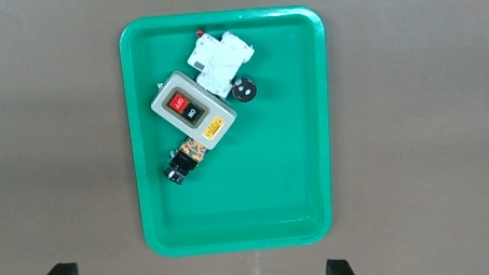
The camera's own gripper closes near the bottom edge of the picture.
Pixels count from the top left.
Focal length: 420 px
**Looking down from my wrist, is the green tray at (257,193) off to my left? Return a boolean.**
False

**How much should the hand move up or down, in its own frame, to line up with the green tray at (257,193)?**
9 cm down

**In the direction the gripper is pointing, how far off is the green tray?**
About 43 cm

